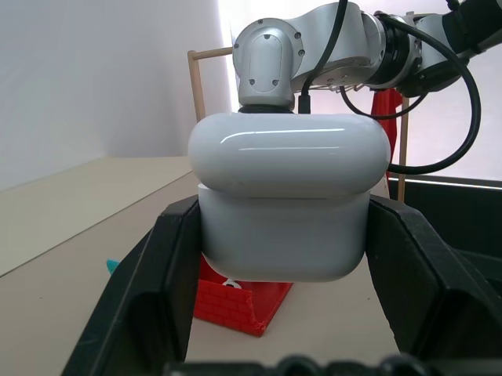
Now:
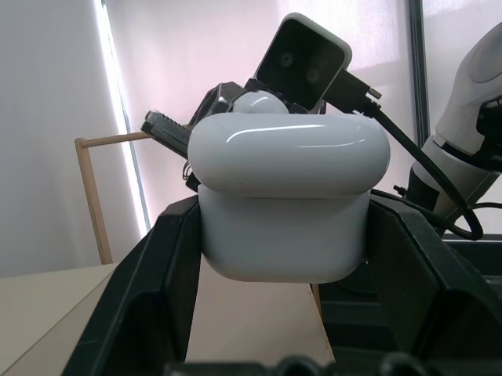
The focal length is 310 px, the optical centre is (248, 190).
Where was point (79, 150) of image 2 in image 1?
[191, 61]
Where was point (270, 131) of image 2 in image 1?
moved
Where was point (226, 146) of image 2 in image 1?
moved
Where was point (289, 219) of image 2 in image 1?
moved
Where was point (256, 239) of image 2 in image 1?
moved
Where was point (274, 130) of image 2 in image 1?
moved
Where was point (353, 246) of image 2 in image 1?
on the gripper
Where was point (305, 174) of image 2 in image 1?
moved
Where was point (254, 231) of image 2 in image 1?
moved
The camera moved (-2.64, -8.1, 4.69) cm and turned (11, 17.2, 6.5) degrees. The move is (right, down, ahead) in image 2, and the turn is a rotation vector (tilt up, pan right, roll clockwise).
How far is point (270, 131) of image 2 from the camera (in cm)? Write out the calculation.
In image 1: it moved, so can't triangulate
Depth by eye ≈ 7.6 cm
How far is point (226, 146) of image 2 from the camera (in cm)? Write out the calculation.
In image 1: it moved, so can't triangulate
Depth by eye ≈ 7.5 cm
